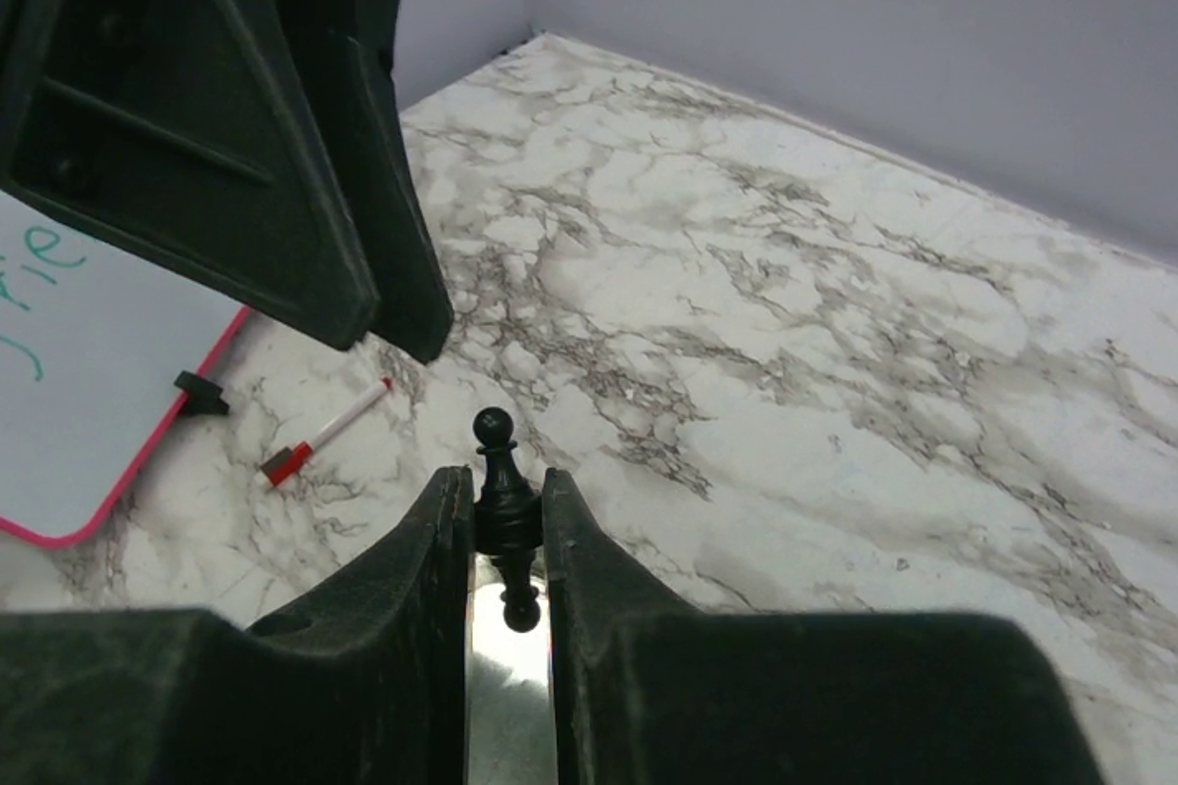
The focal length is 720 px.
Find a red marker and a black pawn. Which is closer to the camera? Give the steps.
Red marker: at (281, 466), depth ≈ 47.2 cm
Black pawn: at (509, 503), depth ≈ 14.1 cm
Compare the depths: 14.1 < 47.2
Closer to the camera: black pawn
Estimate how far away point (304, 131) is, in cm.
13.6
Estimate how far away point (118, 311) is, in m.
0.499
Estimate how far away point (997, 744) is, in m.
0.030
